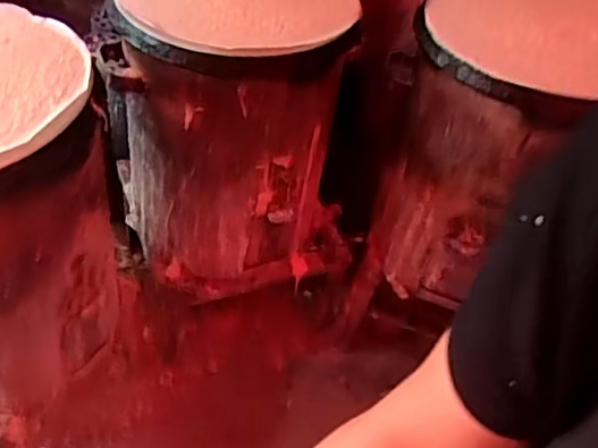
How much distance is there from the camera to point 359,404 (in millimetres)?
1639

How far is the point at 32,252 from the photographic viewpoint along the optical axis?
0.788m

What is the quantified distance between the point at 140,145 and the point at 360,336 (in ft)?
2.695

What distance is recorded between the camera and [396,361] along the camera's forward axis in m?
1.696

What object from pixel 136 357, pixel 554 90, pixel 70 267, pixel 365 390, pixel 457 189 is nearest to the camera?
pixel 70 267

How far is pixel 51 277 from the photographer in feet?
2.789

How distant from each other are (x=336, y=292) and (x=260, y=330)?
0.221 m

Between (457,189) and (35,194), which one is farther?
(457,189)

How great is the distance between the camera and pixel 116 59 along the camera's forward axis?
1.038m

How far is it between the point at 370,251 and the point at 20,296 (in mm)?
715

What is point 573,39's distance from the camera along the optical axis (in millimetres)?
1082

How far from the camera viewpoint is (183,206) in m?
1.131

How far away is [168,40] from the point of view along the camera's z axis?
907 millimetres

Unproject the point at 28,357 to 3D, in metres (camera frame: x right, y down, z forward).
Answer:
(-0.405, 0.201, 0.943)

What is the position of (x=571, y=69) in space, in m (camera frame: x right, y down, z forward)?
(0.389, -0.225, 0.993)

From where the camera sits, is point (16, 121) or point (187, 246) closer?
point (16, 121)

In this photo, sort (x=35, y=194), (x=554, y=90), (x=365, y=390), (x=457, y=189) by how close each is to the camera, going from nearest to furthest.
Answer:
(x=35, y=194), (x=554, y=90), (x=457, y=189), (x=365, y=390)

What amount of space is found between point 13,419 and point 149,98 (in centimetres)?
56.1

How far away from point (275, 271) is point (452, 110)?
1.471ft

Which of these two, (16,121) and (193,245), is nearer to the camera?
(16,121)

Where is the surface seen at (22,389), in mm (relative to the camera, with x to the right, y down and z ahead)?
(-430, 258, 977)

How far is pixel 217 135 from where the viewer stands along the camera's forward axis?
0.989 m

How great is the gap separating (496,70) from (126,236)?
104.3cm
